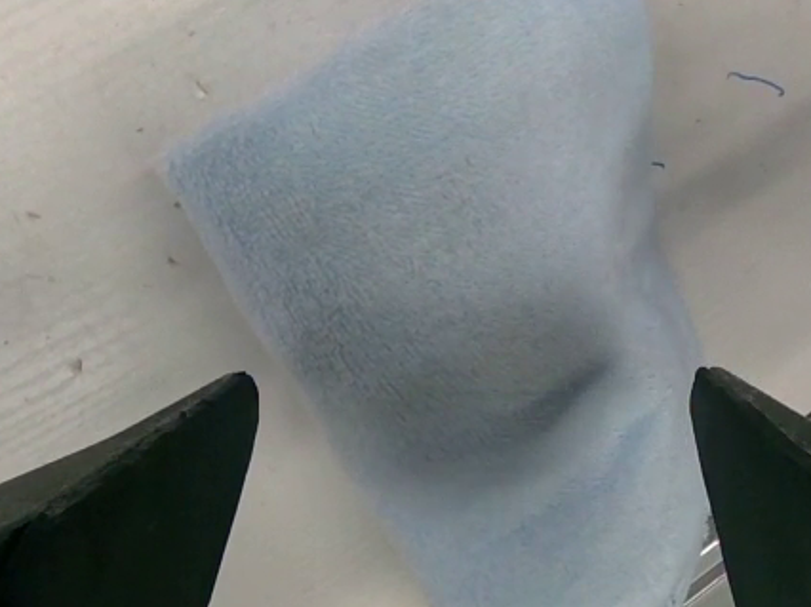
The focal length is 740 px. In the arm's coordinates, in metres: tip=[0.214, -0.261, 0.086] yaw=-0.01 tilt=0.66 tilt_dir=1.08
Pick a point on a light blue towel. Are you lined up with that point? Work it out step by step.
Light blue towel: pixel (421, 219)
Spot straight below the gripper: (458, 355)
Error right in the picture ≈ -0.007 m
Error up in the picture ≈ 0.031 m
Picture right, in the arm's axes = (cos(yaw), sin(yaw)) = (cos(-0.01), sin(-0.01)) = (1.000, -0.010)
Picture up, in the arm's axes = (-sin(yaw), cos(yaw)) = (0.010, 1.000)
Move = error right × picture right + error up × picture up = -0.007 × (1.000, -0.010) + 0.031 × (0.010, 1.000) = (-0.007, 0.031) m
Target = tip + move = (0.214, -0.261) + (-0.007, 0.031) = (0.207, -0.230) m
Distance to move = √((-0.007)² + 0.031²) = 0.032 m
Lined up (within 0.02 m)? 0.032 ≥ 0.02, so no
